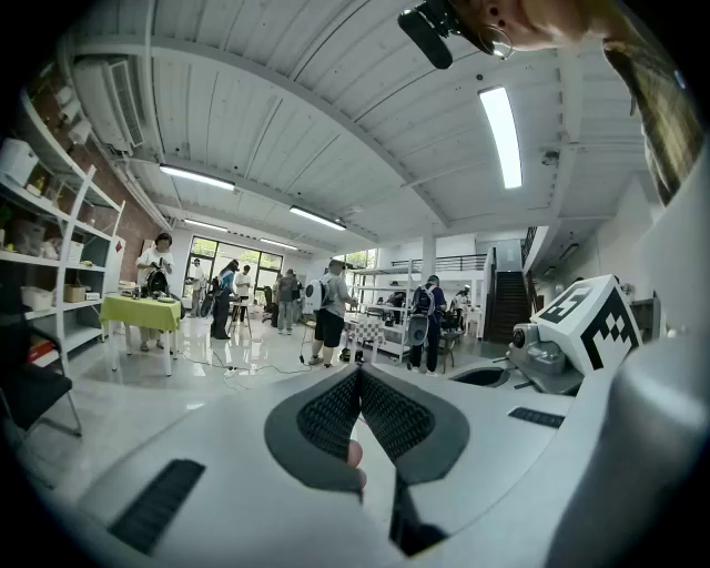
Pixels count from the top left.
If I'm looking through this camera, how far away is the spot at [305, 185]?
8.1 feet from the camera.

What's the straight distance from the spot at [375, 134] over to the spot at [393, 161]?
I'd say 1.3 feet.

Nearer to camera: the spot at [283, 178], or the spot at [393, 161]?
Should be the spot at [393, 161].

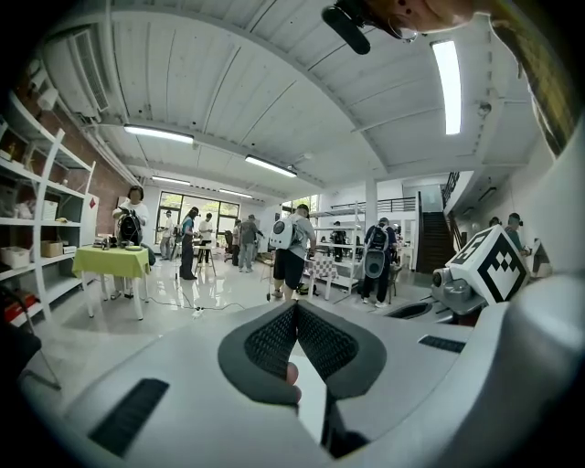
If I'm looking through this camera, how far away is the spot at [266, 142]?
7.5 feet from the camera.

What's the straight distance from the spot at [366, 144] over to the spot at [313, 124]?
I'd say 3.0 feet.

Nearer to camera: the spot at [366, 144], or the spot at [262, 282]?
Should be the spot at [366, 144].

